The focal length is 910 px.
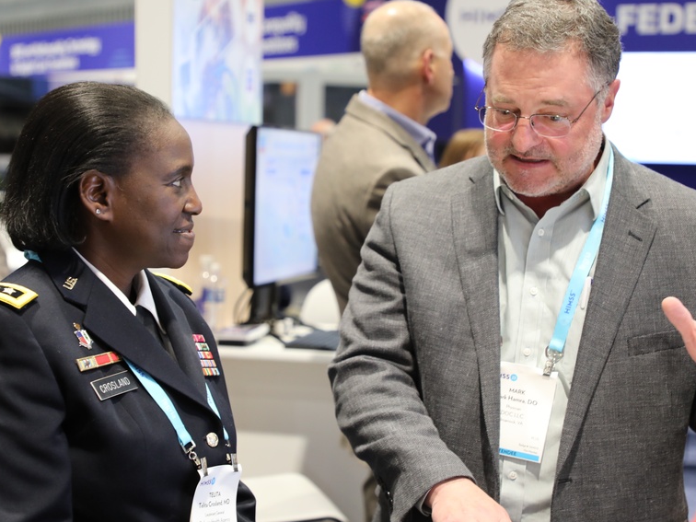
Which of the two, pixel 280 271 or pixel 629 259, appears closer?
pixel 629 259

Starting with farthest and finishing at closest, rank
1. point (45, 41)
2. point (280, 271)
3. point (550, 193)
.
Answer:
point (45, 41) > point (280, 271) > point (550, 193)

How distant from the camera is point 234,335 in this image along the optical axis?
120 inches

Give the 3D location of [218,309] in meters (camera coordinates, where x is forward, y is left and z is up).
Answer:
(3.17, 0.45, -0.17)

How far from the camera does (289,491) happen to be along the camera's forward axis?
2748mm

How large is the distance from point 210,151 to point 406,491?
2.04 meters

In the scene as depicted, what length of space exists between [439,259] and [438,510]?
1.53 feet

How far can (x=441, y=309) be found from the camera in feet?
5.27

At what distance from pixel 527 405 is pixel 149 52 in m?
1.73

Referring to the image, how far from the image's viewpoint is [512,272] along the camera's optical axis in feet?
5.31

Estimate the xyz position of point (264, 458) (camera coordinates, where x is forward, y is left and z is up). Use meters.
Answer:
(3.13, 0.29, -0.68)

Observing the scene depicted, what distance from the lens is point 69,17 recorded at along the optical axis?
1286 centimetres

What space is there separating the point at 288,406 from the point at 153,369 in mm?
1668

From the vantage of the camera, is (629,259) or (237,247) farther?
(237,247)

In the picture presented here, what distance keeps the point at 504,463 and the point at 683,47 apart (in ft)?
16.6

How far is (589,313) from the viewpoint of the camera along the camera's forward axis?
60.5 inches

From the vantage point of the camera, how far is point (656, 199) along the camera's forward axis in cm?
161

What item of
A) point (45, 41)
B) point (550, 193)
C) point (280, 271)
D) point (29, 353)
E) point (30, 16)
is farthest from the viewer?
point (30, 16)

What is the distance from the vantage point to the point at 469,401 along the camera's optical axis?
1.57m

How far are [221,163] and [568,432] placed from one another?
2.12 m

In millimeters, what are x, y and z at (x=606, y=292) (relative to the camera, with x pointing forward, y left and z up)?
(1539, -433, -53)

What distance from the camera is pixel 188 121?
2986mm
